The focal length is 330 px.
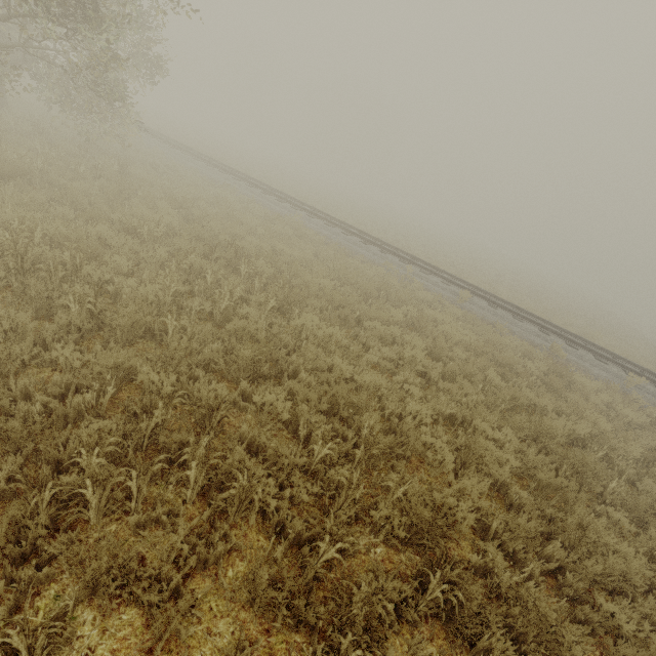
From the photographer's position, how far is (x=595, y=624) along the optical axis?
12.1 ft

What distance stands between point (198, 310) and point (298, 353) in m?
2.11

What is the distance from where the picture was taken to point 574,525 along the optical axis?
4371mm

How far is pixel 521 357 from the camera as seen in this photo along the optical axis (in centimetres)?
1118

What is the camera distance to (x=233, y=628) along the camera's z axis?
267 centimetres

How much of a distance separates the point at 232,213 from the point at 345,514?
1098 cm

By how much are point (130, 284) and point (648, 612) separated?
869 cm

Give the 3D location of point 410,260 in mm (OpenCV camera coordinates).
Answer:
(3883, -3160, 15438)

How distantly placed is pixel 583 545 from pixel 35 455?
6.64 metres

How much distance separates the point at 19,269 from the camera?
16.4ft

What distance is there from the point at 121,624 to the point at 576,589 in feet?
16.1

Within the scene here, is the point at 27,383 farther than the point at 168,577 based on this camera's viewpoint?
Yes

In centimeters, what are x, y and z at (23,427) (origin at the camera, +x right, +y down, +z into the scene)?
(-288, 95, 310)

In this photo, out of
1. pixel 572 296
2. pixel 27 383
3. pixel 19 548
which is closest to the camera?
pixel 19 548

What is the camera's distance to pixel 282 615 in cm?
254

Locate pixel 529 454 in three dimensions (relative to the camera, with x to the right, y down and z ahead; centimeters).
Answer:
(362, 228, 590)

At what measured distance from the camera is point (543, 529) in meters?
4.47

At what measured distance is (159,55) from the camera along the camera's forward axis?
1359 centimetres

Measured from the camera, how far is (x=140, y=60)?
43.7ft

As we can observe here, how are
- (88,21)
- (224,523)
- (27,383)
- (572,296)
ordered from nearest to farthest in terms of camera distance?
1. (224,523)
2. (27,383)
3. (88,21)
4. (572,296)

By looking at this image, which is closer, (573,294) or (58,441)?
(58,441)

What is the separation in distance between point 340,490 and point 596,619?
321cm

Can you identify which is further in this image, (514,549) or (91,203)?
(91,203)
